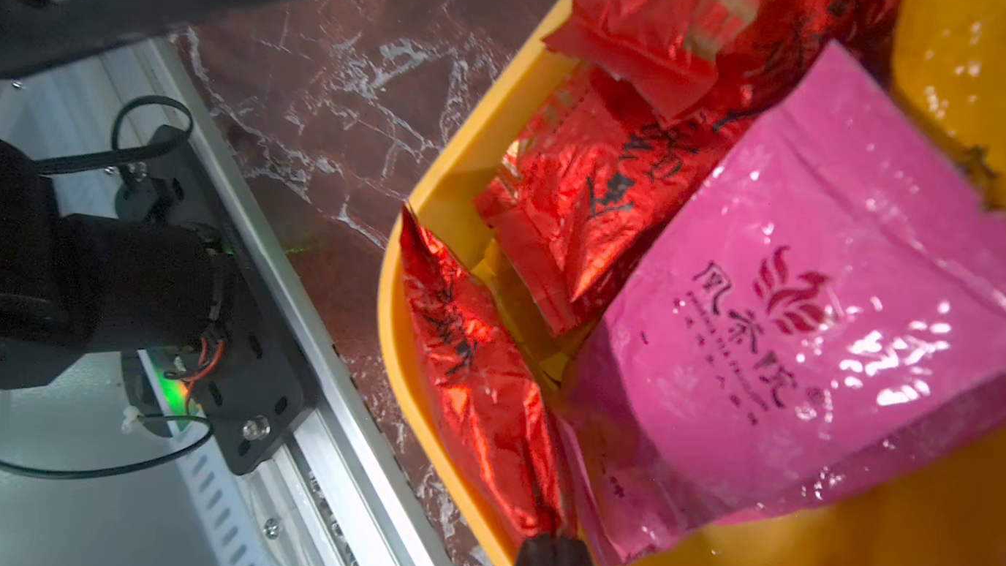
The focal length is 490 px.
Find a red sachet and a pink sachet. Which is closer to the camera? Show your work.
Red sachet: pixel (495, 421), depth ~ 10.7 cm
Pink sachet: pixel (831, 296), depth ~ 8.5 cm
Depths: 8.5 < 10.7
Closer: pink sachet
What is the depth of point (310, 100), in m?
0.270
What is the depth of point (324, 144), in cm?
26.4
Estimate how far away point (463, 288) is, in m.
0.125
